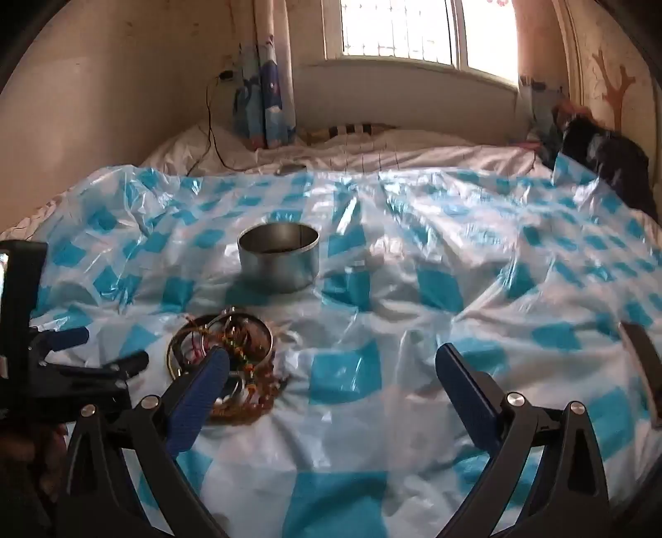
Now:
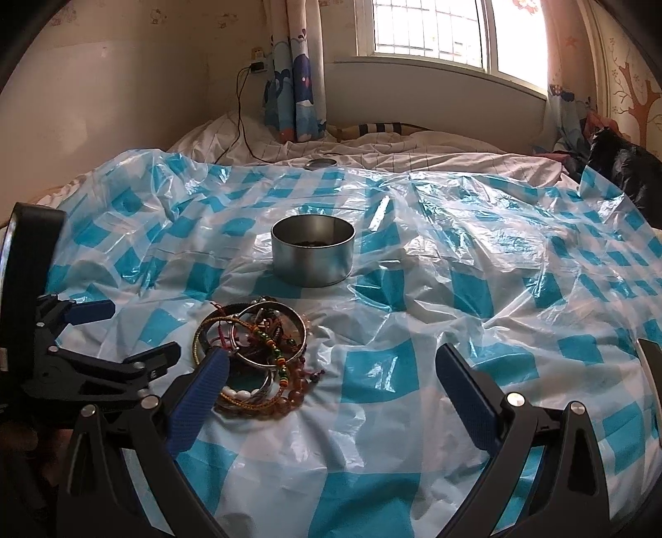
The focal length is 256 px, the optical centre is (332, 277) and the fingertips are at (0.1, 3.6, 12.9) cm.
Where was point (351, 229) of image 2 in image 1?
[316, 234]
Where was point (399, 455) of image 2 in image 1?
[365, 454]
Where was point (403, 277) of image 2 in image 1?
[369, 278]
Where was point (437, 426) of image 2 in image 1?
[403, 424]
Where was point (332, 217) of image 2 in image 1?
[298, 223]
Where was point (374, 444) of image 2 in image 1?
[341, 444]
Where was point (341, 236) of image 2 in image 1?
[306, 242]
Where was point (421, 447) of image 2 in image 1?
[386, 446]
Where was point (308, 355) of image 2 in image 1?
[276, 360]
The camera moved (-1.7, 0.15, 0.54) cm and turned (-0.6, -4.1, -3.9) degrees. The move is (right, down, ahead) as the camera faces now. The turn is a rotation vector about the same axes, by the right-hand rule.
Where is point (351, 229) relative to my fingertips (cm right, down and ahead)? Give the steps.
In image 1: (316, 234)
Lens distortion: small
Without the rotation = (316, 234) rotated by (0.6, 4.1, 3.9) degrees = (337, 231)
Parallax in x = 337 − 351 = -14 px
Pixels from centre = 337 − 332 = 5 px
Depth = (focal length × move right − pixels from centre × move ahead) ÷ parallax = (256 × (-1.7) − 5 × 0.54) ÷ (-14) = (-435.2 − 2.7) ÷ (-14) = -437.9 ÷ (-14) = 31.3 cm
Right of the camera ≈ 2.5 cm
Down from the camera ≈ -6.0 cm
Offset = (right, down, depth) − fingertips = (2.5, -6.0, 31.3) − (0.1, 3.6, 12.9) = (2.4, -9.6, 18.4) cm
Would the fingertips close on that exact spot? no
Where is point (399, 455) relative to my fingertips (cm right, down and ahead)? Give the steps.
In image 1: (365, 454)
Lens distortion: too large to triangulate
Estimated depth ≈ 11.3 cm
Right of the camera ≈ 3.7 cm
Down from the camera ≈ 9.8 cm
Offset = (right, down, depth) − fingertips = (3.7, 9.8, 11.3) − (0.1, 3.6, 12.9) = (3.6, 6.2, -1.6) cm
Would the fingertips close on that exact spot? no
